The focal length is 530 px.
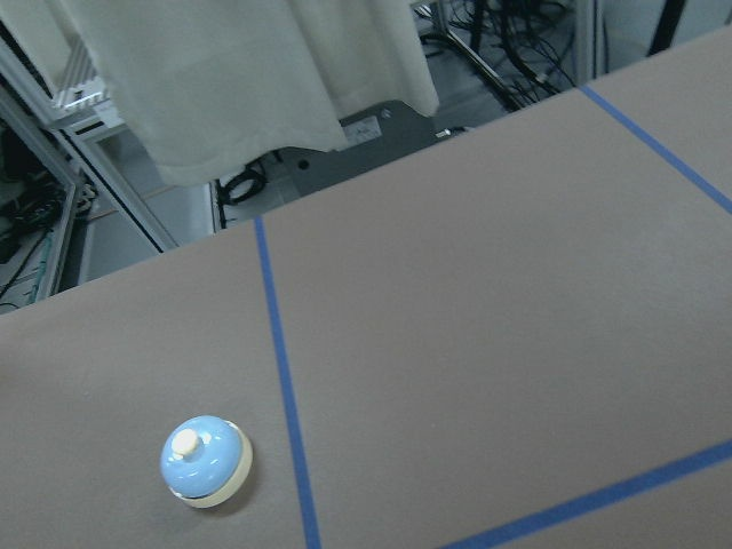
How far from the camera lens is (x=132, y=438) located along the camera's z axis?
452 mm

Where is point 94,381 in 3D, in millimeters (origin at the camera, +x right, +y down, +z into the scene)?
(-265, 102, 518)

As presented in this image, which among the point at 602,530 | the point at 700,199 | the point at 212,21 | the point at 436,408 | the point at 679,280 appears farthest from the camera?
the point at 212,21

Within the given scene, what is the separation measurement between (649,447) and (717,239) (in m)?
0.216

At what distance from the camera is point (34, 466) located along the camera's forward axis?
456 millimetres

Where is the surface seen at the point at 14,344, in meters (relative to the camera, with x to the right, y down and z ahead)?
(-0.396, 0.077, 0.596)

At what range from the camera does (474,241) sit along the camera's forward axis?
0.528m

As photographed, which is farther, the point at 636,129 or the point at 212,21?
the point at 212,21

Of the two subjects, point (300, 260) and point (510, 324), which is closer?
point (510, 324)

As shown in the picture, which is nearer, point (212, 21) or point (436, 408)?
point (436, 408)

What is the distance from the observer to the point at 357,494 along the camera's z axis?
1.189 feet

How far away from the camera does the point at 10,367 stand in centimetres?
56.8

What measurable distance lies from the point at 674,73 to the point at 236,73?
1.945 ft

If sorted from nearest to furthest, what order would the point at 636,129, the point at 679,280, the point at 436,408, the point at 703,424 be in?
the point at 703,424 → the point at 436,408 → the point at 679,280 → the point at 636,129

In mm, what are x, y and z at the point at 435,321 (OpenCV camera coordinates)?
(60, 40, 463)

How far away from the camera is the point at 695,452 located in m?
0.327

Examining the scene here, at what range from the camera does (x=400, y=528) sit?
33.8 cm

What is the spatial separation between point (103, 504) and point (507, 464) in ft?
1.004

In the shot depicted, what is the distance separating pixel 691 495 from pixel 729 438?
0.158 feet

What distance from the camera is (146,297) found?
60.0 centimetres

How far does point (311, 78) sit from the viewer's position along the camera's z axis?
32.15 inches

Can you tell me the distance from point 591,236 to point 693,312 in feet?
0.385

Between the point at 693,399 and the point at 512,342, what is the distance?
128 millimetres
